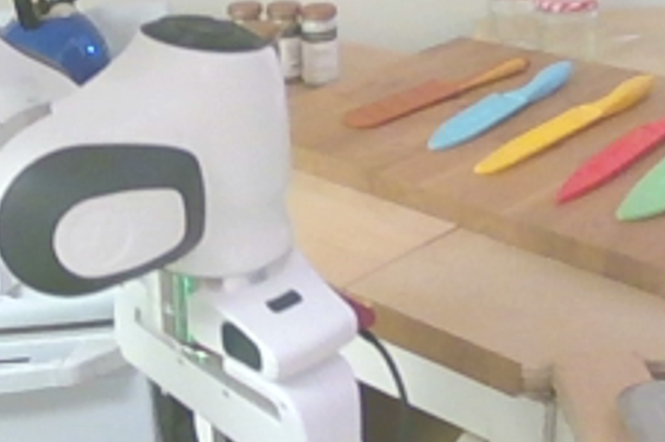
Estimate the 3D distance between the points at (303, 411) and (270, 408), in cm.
3.8
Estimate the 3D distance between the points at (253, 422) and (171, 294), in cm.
9.4
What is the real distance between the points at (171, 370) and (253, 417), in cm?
8.3
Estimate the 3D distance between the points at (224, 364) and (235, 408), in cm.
2.7
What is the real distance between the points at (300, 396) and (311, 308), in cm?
4.9
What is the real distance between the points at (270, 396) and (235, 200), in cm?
12.1
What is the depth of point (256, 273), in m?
0.638
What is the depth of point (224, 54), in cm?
58.7
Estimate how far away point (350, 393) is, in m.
0.638
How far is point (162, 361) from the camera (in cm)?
74.3
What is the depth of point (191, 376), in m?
0.718
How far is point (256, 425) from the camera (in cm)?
67.3
